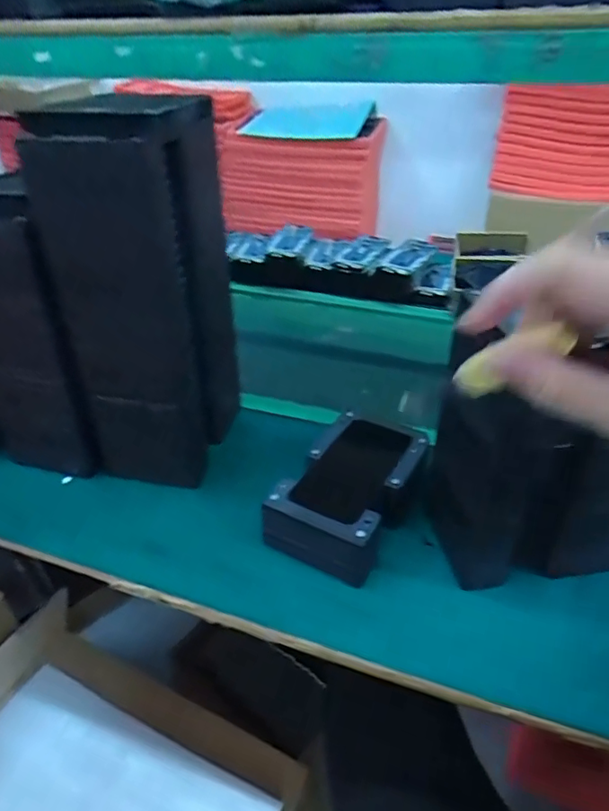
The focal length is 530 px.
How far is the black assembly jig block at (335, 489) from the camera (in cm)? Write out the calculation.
Opposite edges: (378, 423), (306, 564)
Physical size ≈ 17.0 cm
Size in the image = √((378 - 306)² + (564 - 423)²) = 158 px
Distance from the camera = focal length · physical size / size in the image = 530 · 17.0 / 158 = 57.0 cm
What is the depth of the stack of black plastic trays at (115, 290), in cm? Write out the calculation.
Opposite edges: (110, 93), (152, 482)
Physical size ≈ 42.7 cm
Size in the image = √((152 - 110)² + (482 - 93)²) = 391 px
Distance from the camera = focal length · physical size / size in the image = 530 · 42.7 / 391 = 57.9 cm
